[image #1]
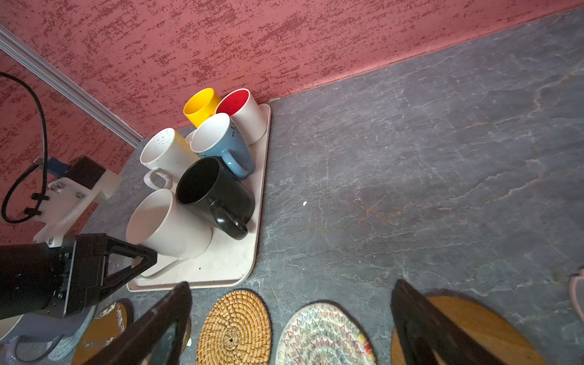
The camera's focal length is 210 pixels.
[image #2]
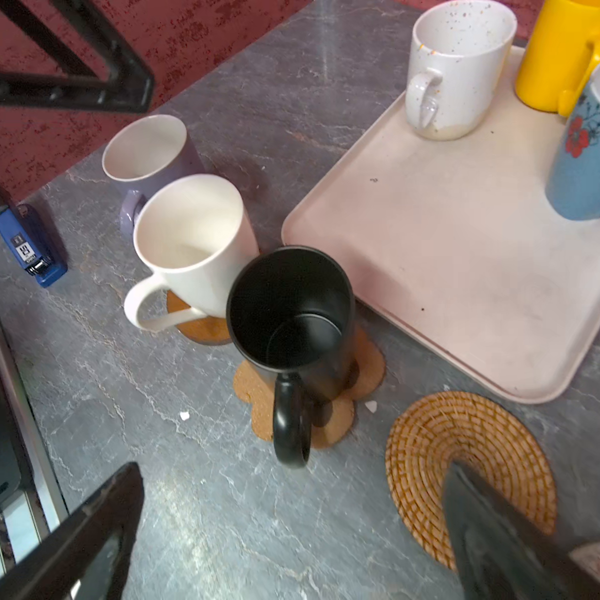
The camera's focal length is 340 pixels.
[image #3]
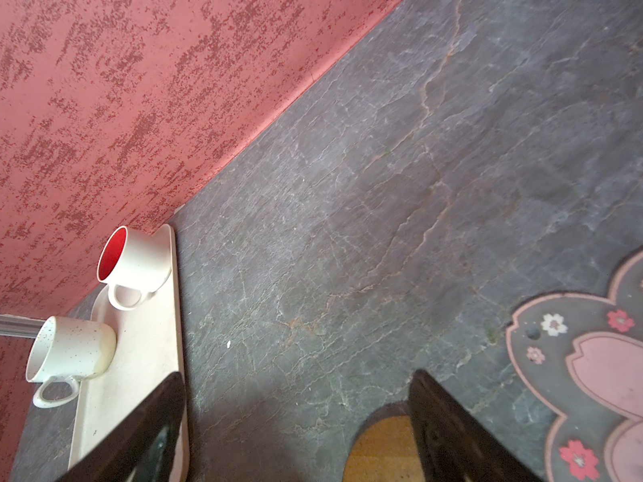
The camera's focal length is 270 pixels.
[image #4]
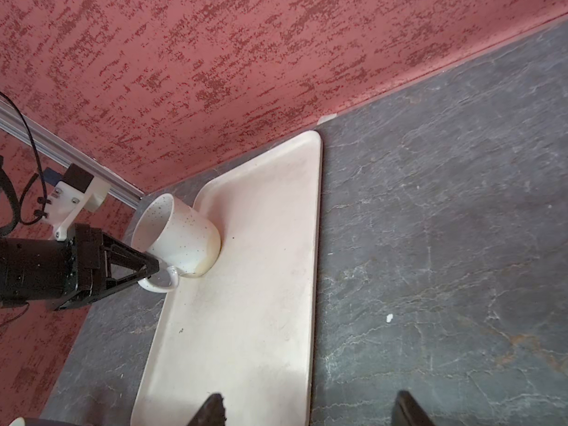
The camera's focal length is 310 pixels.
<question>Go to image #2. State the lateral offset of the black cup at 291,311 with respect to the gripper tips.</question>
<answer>right by 0.7 cm</answer>
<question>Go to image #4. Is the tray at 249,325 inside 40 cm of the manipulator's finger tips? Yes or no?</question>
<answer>yes</answer>
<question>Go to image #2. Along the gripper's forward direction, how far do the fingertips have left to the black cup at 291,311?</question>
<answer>around 18.3 cm</answer>
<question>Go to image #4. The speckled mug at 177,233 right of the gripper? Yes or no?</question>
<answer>no</answer>
